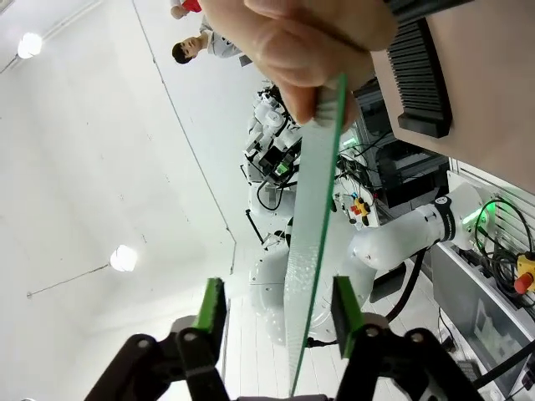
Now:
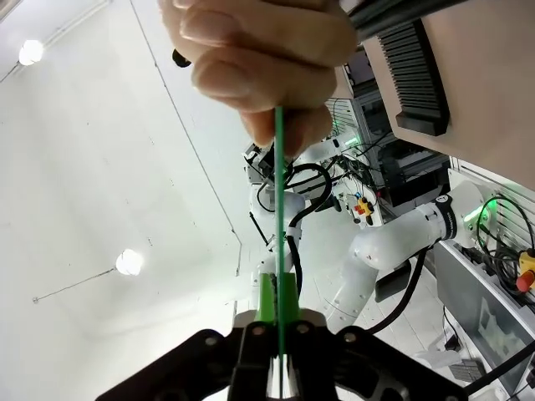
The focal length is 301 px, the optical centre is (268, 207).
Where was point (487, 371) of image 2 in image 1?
[483, 373]
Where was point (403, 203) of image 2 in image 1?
[399, 204]
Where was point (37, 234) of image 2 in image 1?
[31, 228]
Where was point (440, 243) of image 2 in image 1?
[437, 245]
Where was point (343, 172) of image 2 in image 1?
[340, 172]
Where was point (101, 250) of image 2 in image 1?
[95, 245]
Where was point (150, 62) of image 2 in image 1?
[148, 58]
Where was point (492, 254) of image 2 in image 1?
[490, 256]
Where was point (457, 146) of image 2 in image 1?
[459, 148]
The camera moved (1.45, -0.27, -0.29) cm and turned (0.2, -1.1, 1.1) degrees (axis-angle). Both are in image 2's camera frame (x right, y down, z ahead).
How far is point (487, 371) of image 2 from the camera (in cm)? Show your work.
Match in image 1: (483, 373)
Lens distortion: too large to triangulate
Depth by eye: about 78.4 cm
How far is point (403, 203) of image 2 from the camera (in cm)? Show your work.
Match in image 1: (399, 204)
Lens distortion: too large to triangulate
Depth by eye: about 223.4 cm
